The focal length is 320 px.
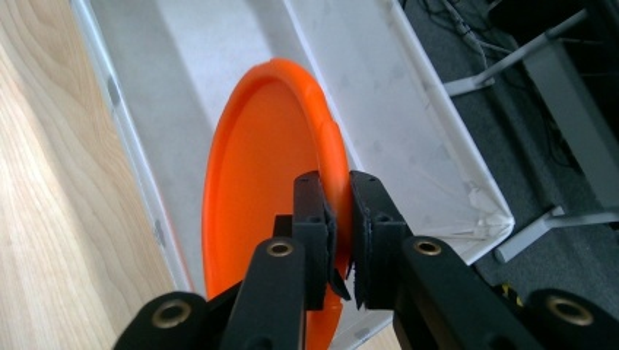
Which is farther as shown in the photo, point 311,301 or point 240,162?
point 240,162

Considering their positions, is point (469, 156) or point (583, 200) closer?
point (469, 156)

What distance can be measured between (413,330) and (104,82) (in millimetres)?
227

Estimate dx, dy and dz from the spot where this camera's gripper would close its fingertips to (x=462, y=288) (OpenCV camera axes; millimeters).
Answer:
(19, 14, -54)

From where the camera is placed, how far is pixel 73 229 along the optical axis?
33.2 cm

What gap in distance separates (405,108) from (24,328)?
44.6 centimetres

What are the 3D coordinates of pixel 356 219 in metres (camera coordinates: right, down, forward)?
(0.013, 0.012, 0.087)

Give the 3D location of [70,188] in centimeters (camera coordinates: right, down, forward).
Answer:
(-25.7, 1.5, 34.0)

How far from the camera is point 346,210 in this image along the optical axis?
0.096 m

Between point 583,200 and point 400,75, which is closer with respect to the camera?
point 400,75

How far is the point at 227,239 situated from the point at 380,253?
0.598ft

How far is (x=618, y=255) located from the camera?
66.00 inches

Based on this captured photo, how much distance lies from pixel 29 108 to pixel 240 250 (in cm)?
30.9

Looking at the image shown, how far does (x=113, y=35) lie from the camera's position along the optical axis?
39.2 cm

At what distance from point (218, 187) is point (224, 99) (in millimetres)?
210

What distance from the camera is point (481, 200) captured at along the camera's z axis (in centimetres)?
31.3

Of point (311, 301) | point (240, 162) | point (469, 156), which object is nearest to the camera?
point (311, 301)

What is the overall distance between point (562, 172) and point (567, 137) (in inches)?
17.78

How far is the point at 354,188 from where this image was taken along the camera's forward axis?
0.314 ft

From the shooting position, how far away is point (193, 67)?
1.369 feet

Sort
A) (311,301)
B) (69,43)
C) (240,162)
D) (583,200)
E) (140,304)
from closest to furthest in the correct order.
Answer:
1. (311,301)
2. (240,162)
3. (140,304)
4. (69,43)
5. (583,200)

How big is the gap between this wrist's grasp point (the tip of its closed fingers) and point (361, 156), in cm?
35.7

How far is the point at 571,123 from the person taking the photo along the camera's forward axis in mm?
1316

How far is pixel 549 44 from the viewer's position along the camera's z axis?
1.282 m

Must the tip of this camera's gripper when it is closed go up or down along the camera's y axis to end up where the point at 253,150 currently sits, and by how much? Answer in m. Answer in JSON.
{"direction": "up", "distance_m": 0.022}

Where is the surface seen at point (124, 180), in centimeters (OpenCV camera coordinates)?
(-21.0, 0.6, 36.0)

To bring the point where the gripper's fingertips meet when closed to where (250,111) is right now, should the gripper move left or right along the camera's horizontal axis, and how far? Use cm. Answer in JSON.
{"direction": "left", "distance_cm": 4.7}
